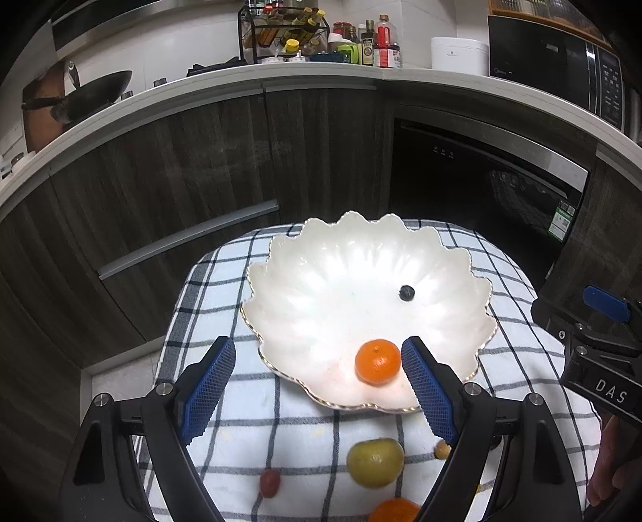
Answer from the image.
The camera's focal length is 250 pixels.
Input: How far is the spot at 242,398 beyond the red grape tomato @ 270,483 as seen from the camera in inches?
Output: 3.0
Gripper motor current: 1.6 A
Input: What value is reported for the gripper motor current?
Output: The gripper motor current is reported as 1.6 A.
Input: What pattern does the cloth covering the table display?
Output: A dark checked pattern on white
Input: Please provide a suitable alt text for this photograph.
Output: A robotic gripper faces a white scalloped bowl and assorted fruit on a cloth-covered table in a kitchen.
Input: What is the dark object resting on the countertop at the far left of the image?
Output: It is a dark frying pan.
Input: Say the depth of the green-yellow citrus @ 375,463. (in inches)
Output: 5.7
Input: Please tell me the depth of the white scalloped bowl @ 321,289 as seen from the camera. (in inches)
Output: 13.4
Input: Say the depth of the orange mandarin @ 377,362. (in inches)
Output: 8.5
